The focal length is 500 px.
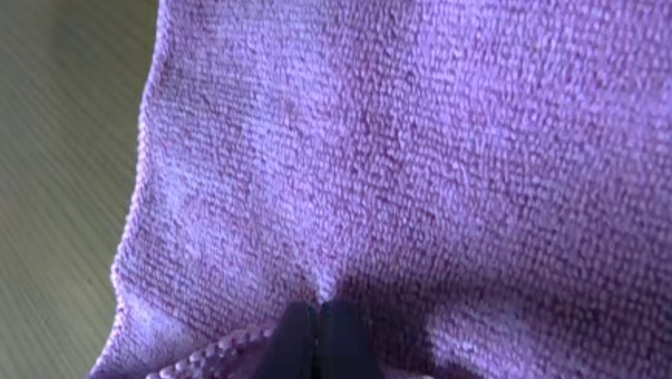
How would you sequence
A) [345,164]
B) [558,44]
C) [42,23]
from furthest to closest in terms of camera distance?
[42,23] > [345,164] > [558,44]

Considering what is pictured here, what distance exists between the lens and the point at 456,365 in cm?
8.9

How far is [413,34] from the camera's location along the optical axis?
91 mm

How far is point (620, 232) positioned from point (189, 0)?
4.07 inches

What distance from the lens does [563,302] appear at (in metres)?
0.081

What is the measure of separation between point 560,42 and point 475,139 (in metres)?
0.020

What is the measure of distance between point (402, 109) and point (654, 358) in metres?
0.054

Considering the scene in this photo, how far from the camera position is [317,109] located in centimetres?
10.2

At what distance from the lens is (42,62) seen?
16.4 centimetres

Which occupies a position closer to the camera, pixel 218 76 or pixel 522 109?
pixel 522 109

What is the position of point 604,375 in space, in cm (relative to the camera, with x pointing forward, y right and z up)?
(7.8, 4.0, -2.7)

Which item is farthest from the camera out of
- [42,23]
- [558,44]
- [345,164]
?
[42,23]

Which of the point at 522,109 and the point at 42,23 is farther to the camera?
the point at 42,23

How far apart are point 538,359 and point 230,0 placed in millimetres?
95

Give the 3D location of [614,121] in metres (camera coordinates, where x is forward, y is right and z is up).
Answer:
(0.076, 0.042, 0.010)

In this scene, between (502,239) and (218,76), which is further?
(218,76)

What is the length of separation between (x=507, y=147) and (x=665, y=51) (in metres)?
0.026

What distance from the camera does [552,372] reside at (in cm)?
8.2

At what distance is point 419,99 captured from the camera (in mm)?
91

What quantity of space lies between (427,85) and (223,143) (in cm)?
5.0

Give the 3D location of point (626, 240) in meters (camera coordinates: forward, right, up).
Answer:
(0.076, 0.043, -0.007)

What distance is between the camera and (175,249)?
0.124m

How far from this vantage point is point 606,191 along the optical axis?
7.7 centimetres
